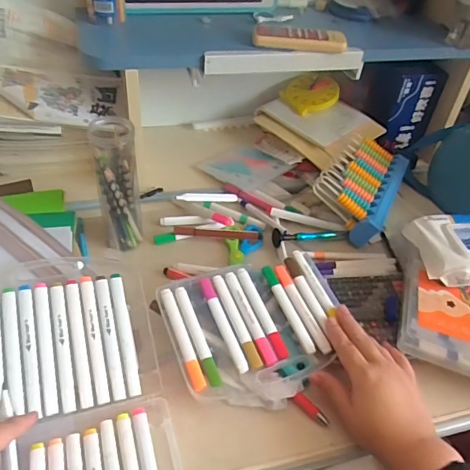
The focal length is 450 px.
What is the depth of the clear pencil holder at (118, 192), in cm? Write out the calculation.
Edge pixels: (110, 116), (120, 251)
Real size ≈ 17.4 cm
Size in pixels = √((120 - 110)² + (251 - 116)²) = 135 px
Distance from the camera = focal length × real size / size in pixels = 450 × 17.4 / 135 = 58.0 cm
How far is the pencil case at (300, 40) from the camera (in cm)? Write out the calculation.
Edge pixels: (252, 34), (347, 43)
Real size ≈ 13.3 cm
Size in pixels = √((347 - 252)² + (43 - 34)²) = 95 px
Distance from the camera = focal length × real size / size in pixels = 450 × 13.3 / 95 = 63.0 cm
